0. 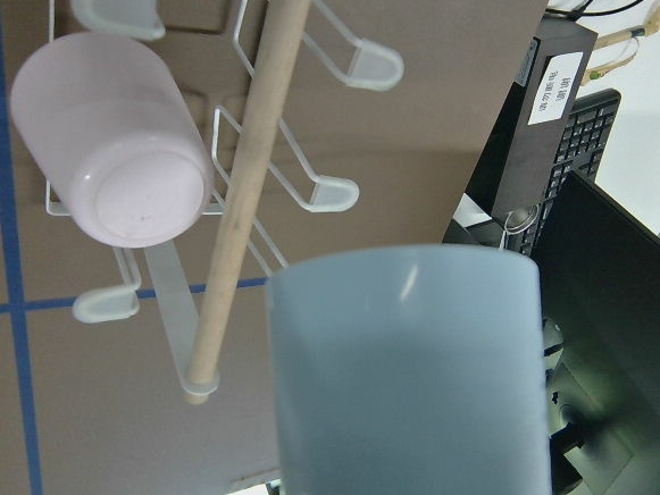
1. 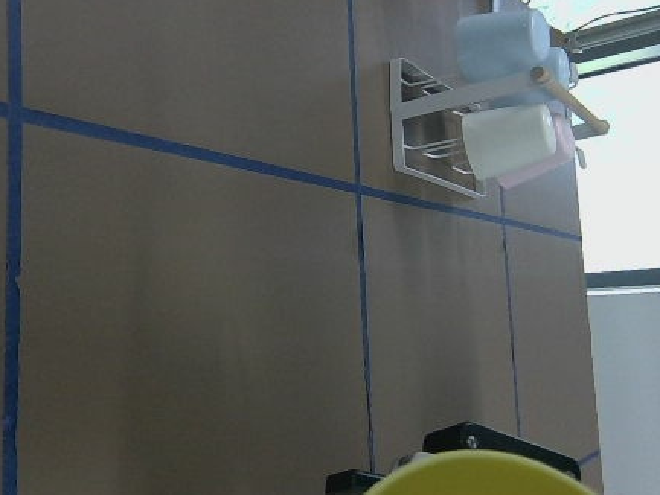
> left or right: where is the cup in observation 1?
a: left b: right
b
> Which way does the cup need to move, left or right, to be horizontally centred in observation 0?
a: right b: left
a
